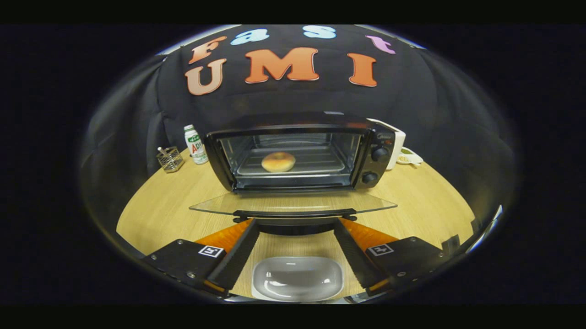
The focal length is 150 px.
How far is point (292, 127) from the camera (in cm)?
24.6
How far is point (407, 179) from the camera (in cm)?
39.1
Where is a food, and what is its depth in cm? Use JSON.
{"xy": [278, 162], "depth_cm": 31.7}
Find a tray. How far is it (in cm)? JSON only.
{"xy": [316, 166], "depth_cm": 34.1}
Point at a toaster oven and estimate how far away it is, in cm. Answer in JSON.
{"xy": [300, 155], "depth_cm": 39.6}
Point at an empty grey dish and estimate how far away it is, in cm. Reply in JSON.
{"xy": [297, 278], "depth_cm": 17.3}
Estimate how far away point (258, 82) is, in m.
0.734
